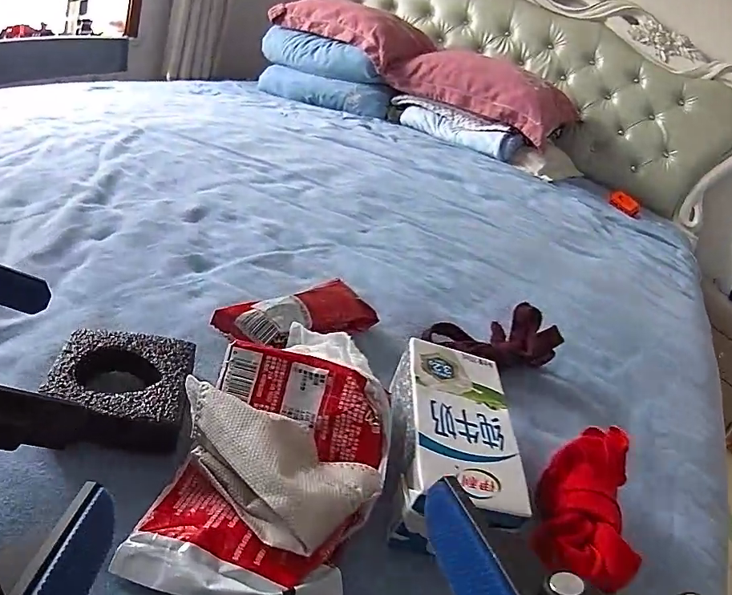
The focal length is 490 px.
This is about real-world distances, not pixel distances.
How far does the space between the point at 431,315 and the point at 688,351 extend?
1.294 ft

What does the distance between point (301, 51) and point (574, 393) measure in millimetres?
1761

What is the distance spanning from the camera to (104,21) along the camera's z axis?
204.3cm

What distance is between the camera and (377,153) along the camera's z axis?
0.983 metres

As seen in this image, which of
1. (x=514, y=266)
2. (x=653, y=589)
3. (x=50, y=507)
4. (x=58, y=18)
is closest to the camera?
(x=50, y=507)

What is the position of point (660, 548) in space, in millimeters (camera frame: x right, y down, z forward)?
(187, 138, 231)

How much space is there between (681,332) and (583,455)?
489mm

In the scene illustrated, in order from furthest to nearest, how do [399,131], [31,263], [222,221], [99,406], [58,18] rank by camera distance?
[58,18] > [399,131] > [222,221] > [31,263] > [99,406]

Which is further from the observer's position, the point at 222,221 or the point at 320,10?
the point at 320,10

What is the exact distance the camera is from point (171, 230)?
41.6cm

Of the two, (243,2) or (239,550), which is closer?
(239,550)

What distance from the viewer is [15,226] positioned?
14.20 inches

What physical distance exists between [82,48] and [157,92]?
0.922 metres

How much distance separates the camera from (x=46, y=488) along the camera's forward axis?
0.500ft

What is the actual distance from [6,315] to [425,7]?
219.9 centimetres

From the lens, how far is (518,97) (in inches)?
56.36

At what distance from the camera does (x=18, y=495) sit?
0.144 meters

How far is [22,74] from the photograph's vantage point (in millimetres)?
1580

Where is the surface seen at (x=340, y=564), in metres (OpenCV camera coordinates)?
(-0.007, 0.102, 0.170)

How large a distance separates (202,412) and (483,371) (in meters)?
0.149

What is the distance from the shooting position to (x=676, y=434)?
35.3 cm

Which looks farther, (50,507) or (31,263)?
(31,263)

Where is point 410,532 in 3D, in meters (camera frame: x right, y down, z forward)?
(0.021, 0.091, 0.178)
